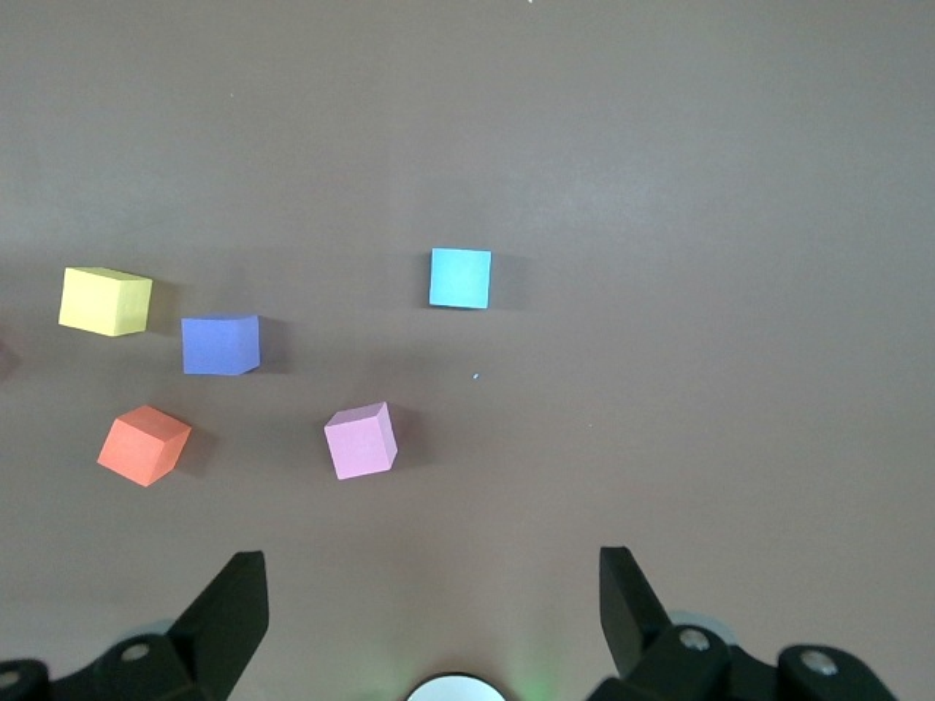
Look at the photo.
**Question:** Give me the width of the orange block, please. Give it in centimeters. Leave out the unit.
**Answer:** 8.1

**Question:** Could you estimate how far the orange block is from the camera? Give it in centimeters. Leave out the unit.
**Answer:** 61.9

